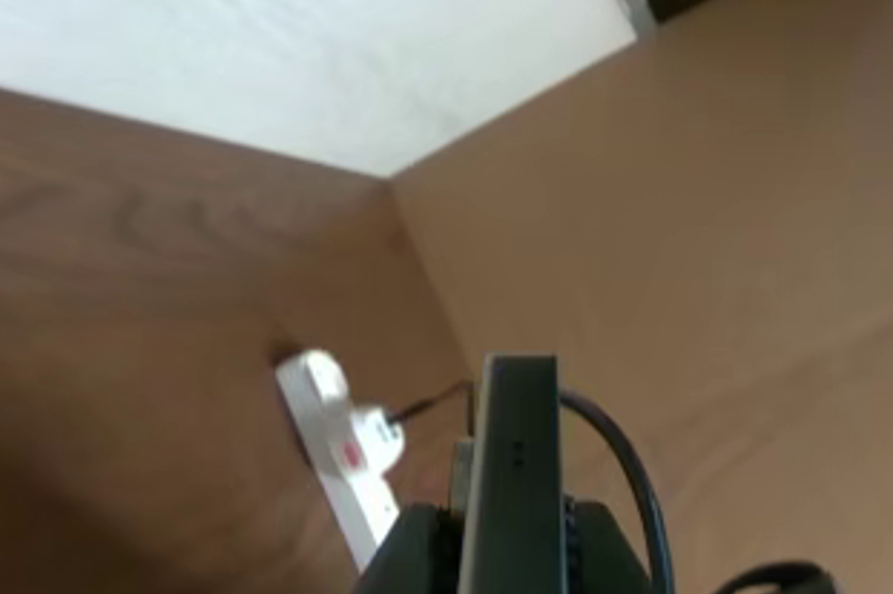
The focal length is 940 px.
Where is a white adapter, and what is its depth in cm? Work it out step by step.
Pixel: (348, 434)
Edges: (313, 469), (399, 430)
Size in pixels = √((399 − 313)² + (469 − 430)²) = 94 px
Physical size ≈ 7.2 cm
Distance from the camera = focal length × physical size / size in pixels = 940 × 7.2 / 94 = 72.0 cm
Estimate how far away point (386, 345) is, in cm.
95.2
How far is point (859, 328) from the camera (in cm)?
99.0
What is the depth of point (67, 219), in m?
0.586
